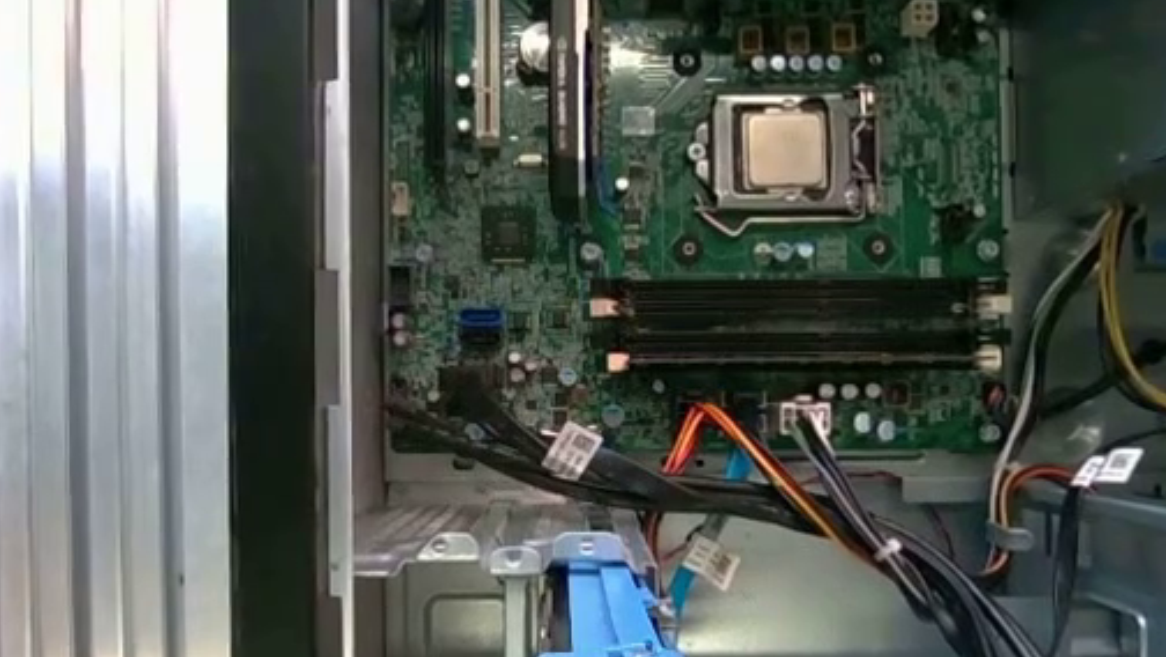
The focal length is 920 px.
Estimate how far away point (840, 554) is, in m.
0.380
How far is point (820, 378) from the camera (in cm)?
35.9
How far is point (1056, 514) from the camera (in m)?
0.318
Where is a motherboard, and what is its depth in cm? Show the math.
Location: (697, 89)
Opposite edges: (389, 142), (1002, 142)
Size in pixels = 1002 - 389 = 613 px
Real size ~ 24.5 cm
Distance = focal length * real size / size in pixels = 920 * 24.5 / 613 = 36.8 cm
